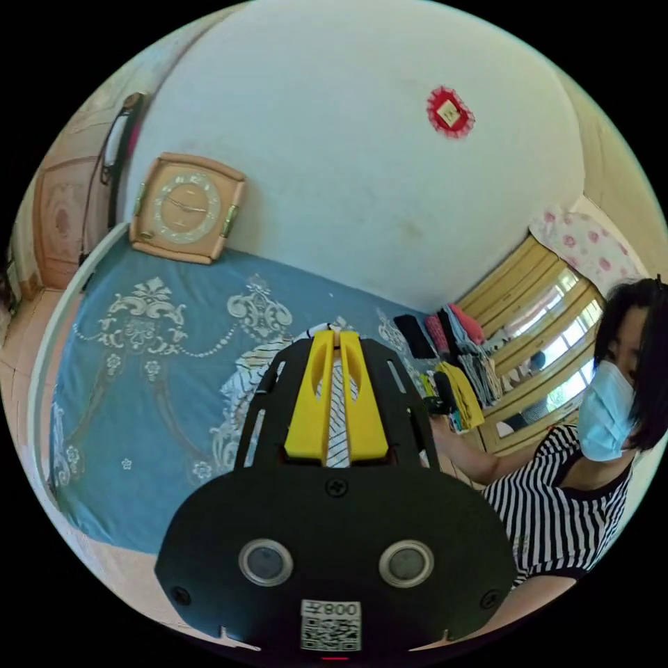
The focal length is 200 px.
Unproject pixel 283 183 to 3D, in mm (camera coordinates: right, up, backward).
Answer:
(-220, 646, -638)

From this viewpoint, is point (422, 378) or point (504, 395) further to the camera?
point (504, 395)

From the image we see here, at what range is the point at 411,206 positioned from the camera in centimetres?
87.6

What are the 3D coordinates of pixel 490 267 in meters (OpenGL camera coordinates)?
(1.599, 0.753, -1.578)

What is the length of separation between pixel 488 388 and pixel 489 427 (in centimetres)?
78.0

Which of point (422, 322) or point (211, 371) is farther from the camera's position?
point (422, 322)

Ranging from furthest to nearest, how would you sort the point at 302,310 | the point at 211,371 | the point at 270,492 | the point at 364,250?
the point at 364,250, the point at 302,310, the point at 211,371, the point at 270,492

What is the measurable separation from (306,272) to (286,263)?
12.5 centimetres

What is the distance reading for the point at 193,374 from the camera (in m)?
0.438

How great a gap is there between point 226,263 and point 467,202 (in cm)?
143.1

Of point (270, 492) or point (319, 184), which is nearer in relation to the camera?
point (270, 492)

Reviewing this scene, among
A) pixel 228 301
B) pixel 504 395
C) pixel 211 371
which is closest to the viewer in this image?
pixel 211 371

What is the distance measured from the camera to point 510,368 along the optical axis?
1.410 m

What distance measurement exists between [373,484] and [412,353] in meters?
1.289

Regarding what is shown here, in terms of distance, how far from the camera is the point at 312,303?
91.6cm

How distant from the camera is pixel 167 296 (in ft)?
1.607

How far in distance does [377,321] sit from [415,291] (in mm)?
614

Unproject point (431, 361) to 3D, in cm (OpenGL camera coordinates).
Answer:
(69.5, -15.6, -134.5)

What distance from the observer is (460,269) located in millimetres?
1477

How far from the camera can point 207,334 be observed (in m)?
0.526

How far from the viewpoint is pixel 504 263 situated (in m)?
1.472

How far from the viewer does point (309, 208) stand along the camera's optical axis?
76.8cm

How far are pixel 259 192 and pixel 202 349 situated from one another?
2.157 feet
